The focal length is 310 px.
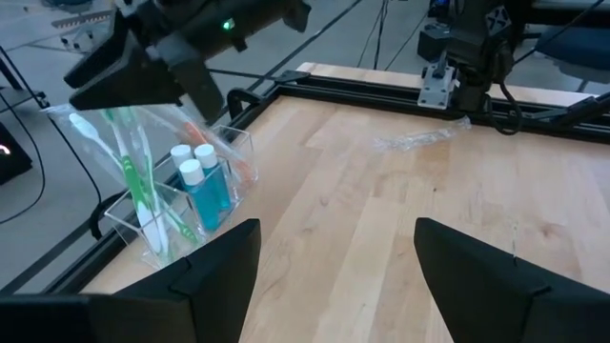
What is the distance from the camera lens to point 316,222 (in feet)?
1.27

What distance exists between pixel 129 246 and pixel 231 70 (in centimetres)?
281.3

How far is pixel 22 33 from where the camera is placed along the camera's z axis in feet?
12.59

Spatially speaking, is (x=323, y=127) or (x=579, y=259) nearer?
(x=579, y=259)

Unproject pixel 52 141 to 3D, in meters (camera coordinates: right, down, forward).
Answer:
(-1.767, -0.231, 2.117)

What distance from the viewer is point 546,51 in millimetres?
1626

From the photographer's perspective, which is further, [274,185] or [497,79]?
[497,79]

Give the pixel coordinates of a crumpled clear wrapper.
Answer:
(414, 141)

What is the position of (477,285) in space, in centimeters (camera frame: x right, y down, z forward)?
(4.0, 2.6, 7.2)

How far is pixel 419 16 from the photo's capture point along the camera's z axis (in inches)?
151.96

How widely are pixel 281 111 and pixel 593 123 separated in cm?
51.7

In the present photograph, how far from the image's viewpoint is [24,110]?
2491mm

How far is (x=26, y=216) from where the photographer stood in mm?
1578

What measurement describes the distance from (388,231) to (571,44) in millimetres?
1837

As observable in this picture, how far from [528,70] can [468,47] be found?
226.2 centimetres

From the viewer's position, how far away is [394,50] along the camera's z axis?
10.081 ft

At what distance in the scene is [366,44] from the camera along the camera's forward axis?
10.028ft

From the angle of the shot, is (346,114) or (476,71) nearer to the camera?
(476,71)
